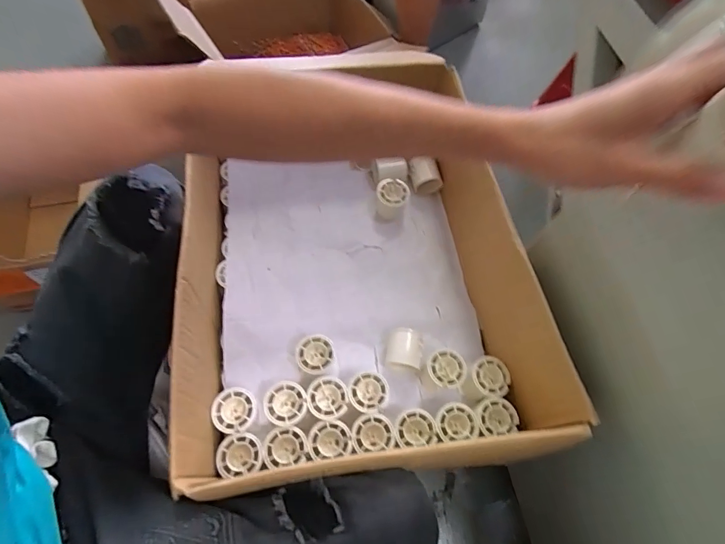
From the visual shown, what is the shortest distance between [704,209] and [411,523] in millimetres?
466

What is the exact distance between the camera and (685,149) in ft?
0.772

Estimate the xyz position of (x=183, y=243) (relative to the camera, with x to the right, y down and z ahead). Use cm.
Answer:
(-21.6, -3.5, 48.3)

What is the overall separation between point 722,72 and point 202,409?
54.1cm

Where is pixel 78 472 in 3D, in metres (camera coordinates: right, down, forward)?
(-0.307, 0.216, 0.435)

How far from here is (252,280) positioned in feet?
2.119

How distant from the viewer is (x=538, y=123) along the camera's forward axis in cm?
25.6

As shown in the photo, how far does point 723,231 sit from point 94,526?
0.725 m

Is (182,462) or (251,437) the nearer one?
(182,462)

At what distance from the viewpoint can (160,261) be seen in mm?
464

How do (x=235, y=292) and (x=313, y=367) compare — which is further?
(x=235, y=292)

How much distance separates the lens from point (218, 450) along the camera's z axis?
49.9cm

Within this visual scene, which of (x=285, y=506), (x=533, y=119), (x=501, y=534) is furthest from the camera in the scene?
(x=501, y=534)

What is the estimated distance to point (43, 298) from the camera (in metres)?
0.460

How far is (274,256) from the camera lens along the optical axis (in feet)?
2.174

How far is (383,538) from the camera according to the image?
412 millimetres

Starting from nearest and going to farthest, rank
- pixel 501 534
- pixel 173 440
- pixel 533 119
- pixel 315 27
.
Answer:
pixel 533 119, pixel 173 440, pixel 501 534, pixel 315 27

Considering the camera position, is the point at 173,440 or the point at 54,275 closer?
the point at 173,440

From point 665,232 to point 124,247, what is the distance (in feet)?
2.044

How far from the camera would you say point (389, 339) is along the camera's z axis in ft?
1.907

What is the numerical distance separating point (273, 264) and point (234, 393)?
217mm

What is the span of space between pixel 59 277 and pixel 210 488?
29.1 cm

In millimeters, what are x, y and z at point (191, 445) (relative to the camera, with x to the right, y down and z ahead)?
(-178, 180, 418)
